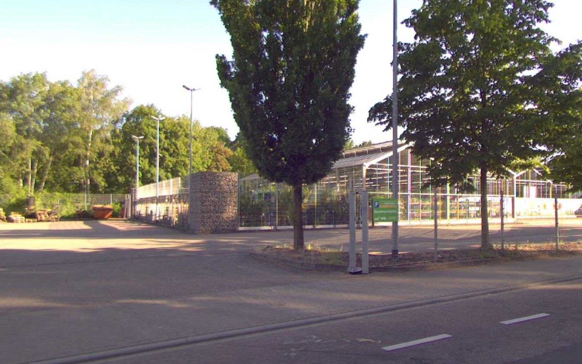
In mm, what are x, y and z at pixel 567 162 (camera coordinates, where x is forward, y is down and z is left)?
(13724, -634, -9234)

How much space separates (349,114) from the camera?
12629mm

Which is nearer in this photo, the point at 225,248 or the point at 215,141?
the point at 225,248

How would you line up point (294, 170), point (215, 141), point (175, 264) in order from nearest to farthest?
point (175, 264) < point (294, 170) < point (215, 141)

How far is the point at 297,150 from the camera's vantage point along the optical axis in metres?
12.2

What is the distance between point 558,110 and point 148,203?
109 feet

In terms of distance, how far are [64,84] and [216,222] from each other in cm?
3832

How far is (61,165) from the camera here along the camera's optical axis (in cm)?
5365

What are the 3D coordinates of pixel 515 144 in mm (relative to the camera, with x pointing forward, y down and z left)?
(11089, -958, -5986)

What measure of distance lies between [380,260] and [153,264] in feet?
16.8

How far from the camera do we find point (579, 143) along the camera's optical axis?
525 inches

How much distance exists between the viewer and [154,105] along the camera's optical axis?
5968cm

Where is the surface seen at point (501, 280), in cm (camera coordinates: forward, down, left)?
(776, 177, -396)

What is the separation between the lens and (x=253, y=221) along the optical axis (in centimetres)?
2384

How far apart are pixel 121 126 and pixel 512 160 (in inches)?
2000

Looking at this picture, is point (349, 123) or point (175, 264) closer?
point (175, 264)

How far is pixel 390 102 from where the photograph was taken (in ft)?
34.3

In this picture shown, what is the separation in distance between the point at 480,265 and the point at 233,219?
1518 cm

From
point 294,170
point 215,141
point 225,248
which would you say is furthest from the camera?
point 215,141

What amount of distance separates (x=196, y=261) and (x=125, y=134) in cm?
5376

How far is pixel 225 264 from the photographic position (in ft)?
32.6

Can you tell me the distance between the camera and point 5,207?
44.1 meters

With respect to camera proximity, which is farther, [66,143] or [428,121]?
[66,143]
